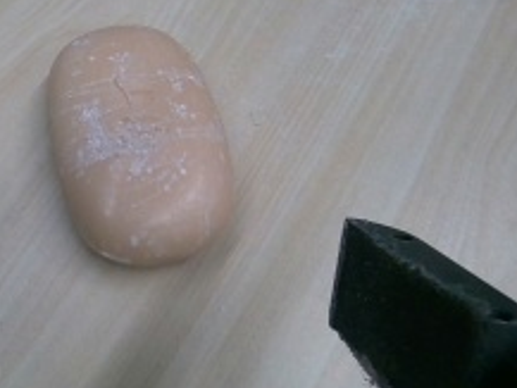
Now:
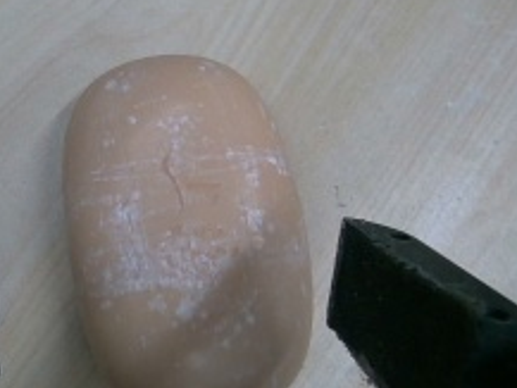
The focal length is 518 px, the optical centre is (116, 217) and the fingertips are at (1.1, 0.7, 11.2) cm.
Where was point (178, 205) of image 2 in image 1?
[126, 104]
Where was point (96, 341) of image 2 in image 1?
[74, 203]
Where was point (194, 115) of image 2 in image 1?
[133, 51]
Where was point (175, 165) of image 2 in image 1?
[122, 81]
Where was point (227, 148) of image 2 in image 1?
[158, 69]
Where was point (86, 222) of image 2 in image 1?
[63, 124]
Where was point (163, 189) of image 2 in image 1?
[115, 96]
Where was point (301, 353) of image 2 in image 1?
[226, 202]
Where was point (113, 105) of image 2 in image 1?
[78, 52]
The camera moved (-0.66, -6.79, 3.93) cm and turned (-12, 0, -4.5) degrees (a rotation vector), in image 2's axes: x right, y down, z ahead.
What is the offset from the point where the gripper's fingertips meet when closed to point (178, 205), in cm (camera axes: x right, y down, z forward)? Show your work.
Match in image 1: (126, 104)
Lens distortion: small
Without the rotation = (126, 104) rotated by (12, 0, 4.5) degrees = (141, -16)
Parallax in y = -16 - 205 = -221 px
Pixels from centre = -16 - 217 = -233 px
Depth = (focal length × move down - pixels from centre × move ahead) / parallax = (518 × (-6.79) - (-233) × 3.93) / (-221) = (-3517.22 - (-915.69)) / (-221) = -2601.53 / (-221) = 11.8 cm
Right of the camera = (x - centre x) × depth / focal length = (178 - 116) × 11.8 / 518 = 1.4 cm
Down from the camera = (y - centre y) × depth / focal length = (205 - 217) × 11.8 / 518 = -0.3 cm
From the fingertips = (right, down, depth) - fingertips = (1.4, -0.3, 11.8) - (1.1, 0.7, 11.2) = (0.3, -1.0, 0.6) cm
Would the fingertips close on that exact spot? maybe
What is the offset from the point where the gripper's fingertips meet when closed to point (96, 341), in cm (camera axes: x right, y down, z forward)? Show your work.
Match in image 1: (74, 203)
Lens distortion: small
Without the rotation = (74, 203) rotated by (12, 0, 4.5) degrees = (78, 89)
Parallax in y = 89 - 341 = -252 px
Pixels from centre = 89 - 217 = -128 px
Depth = (focal length × move down - pixels from centre × move ahead) / parallax = (518 × (-6.79) - (-128) × 3.93) / (-252) = (-3517.22 - (-503.04)) / (-252) = -3014.18 / (-252) = 12.0 cm
Right of the camera = (x - centre x) × depth / focal length = (96 - 116) × 12.0 / 518 = -0.5 cm
Down from the camera = (y - centre y) × depth / focal length = (341 - 217) × 12.0 / 518 = 2.9 cm
From the fingertips = (right, down, depth) - fingertips = (-0.5, 2.9, 12.0) - (1.1, 0.7, 11.2) = (-1.6, 2.2, 0.8) cm
Would the fingertips close on that exact spot? no
